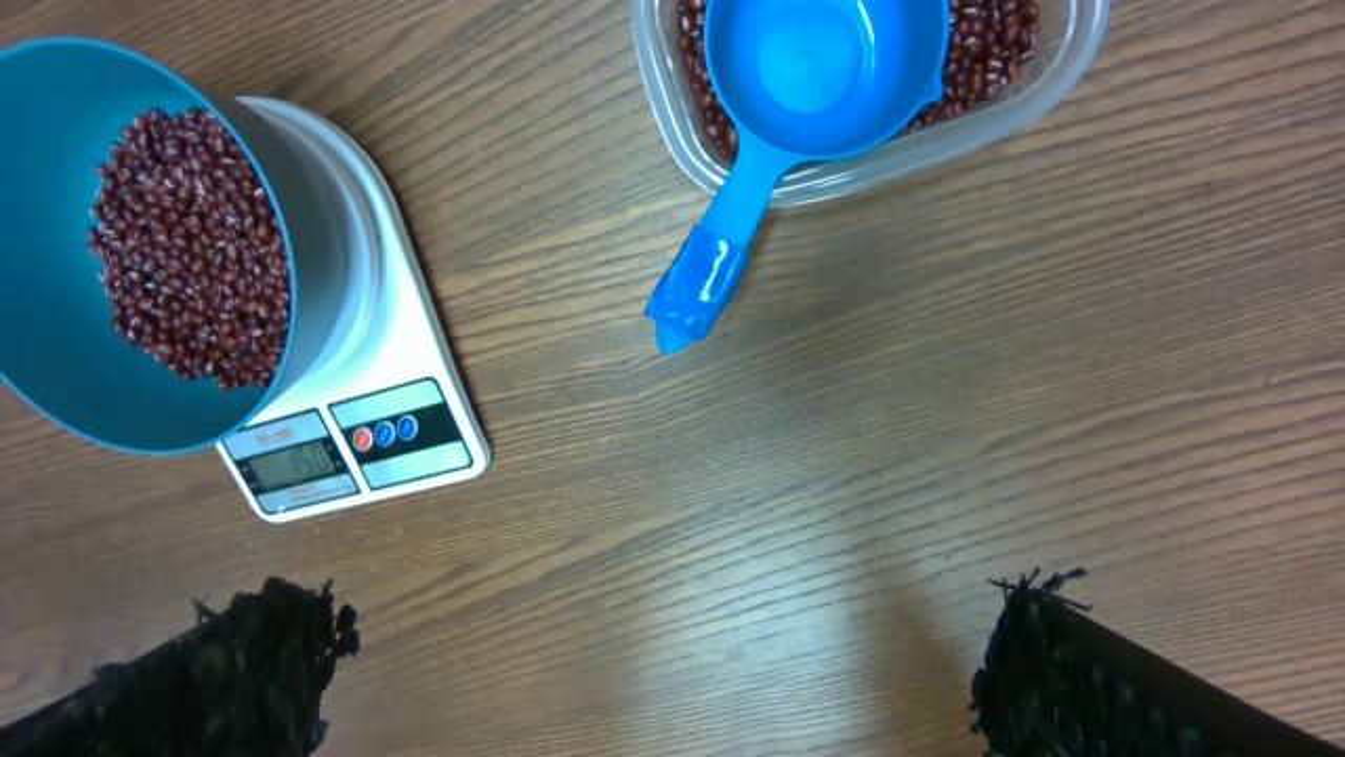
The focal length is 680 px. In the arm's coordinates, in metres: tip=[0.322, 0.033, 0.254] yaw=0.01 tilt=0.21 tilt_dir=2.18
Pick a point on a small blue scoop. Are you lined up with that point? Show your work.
Small blue scoop: pixel (824, 64)
Going straight down, the gripper lands at: (732, 316)
Gap right in the picture ≈ 0.035 m
Gap up in the picture ≈ 0.110 m
Picture right, in the arm's axes = (cos(yaw), sin(yaw)) = (cos(0.01), sin(0.01)) = (1.000, 0.010)
Picture up, in the arm's axes = (-sin(yaw), cos(yaw)) = (-0.010, 1.000)
Move = gap right × picture right + gap up × picture up = 0.035 × (1.000, 0.010) + 0.110 × (-0.010, 1.000) = (0.034, 0.110) m
Goal = tip + move = (0.322, 0.033) + (0.034, 0.110) = (0.356, 0.143) m
Length of the move = √(0.034² + 0.110²) = 0.115 m
Lined up (within 0.02 m)? 0.115 ≥ 0.02, so no
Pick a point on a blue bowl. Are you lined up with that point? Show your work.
Blue bowl: pixel (80, 85)
Going straight down, the gripper lands at: (732, 316)
Gap right in the picture ≈ -0.272 m
Gap up in the picture ≈ 0.104 m
Picture right, in the arm's axes = (cos(yaw), sin(yaw)) = (cos(0.01), sin(0.01)) = (1.000, 0.010)
Picture up, in the arm's axes = (-sin(yaw), cos(yaw)) = (-0.010, 1.000)
Move = gap right × picture right + gap up × picture up = -0.272 × (1.000, 0.010) + 0.104 × (-0.010, 1.000) = (-0.273, 0.101) m
Goal = tip + move = (0.322, 0.033) + (-0.273, 0.101) = (0.049, 0.134) m
Length of the move = √((-0.273)² + 0.101²) = 0.291 m
Lined up (within 0.02 m)? 0.291 ≥ 0.02, so no
